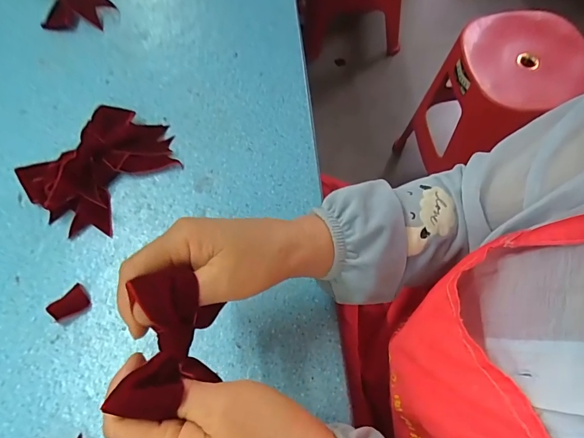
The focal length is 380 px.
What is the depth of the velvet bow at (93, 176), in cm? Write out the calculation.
Endpoints: (48, 216), (167, 126)
True span ≈ 15.6 cm
Span in pixels = √((167 − 48)² + (216 − 126)²) = 149 px
Distance = focal length × true span ÷ span in pixels = 380 × 15.6 ÷ 149 = 39.8 cm
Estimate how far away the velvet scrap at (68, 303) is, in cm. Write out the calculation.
Endpoints: (52, 318), (87, 291)
True span ≈ 4.2 cm
Span in pixels = √((87 − 52)² + (318 − 291)²) = 44 px
Distance = focal length × true span ÷ span in pixels = 380 × 4.2 ÷ 44 = 36.3 cm
